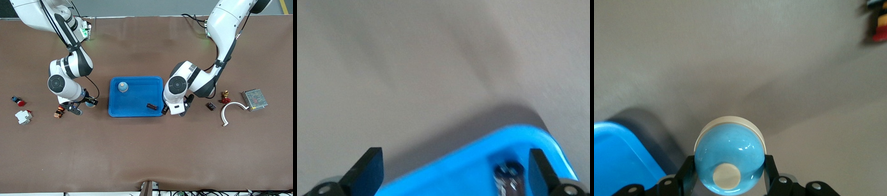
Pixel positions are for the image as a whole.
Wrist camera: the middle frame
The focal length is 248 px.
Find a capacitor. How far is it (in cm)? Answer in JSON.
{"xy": [510, 187], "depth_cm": 21.8}
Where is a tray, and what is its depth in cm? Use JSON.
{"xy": [456, 181], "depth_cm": 25.2}
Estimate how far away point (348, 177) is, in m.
0.116
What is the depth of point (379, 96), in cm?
24.6
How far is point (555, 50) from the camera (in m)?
0.217
